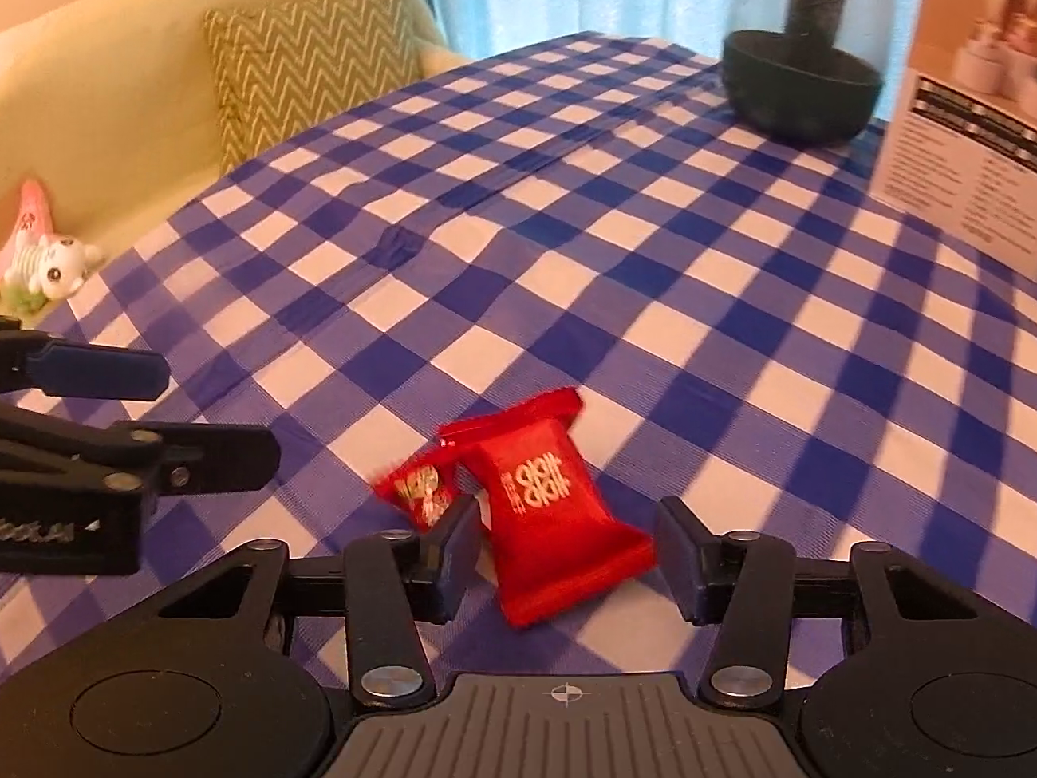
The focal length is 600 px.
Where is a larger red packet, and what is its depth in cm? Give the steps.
Location: (556, 509)
Edge pixels: (516, 405), (585, 599)
Apparent span = sqrt((585 - 516)^2 + (599 - 405)^2) = 206 px
Actual span ≈ 6.3 cm
Depth = focal length * actual span / apparent span = 600 * 6.3 / 206 = 18.3 cm
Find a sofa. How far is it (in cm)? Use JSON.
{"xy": [89, 94], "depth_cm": 75.8}
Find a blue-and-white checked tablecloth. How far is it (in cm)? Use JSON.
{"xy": [727, 310], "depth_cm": 25.6}
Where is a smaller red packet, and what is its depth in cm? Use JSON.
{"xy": [422, 493], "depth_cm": 17.8}
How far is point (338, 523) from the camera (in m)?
0.186
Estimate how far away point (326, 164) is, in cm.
35.0
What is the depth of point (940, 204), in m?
0.314
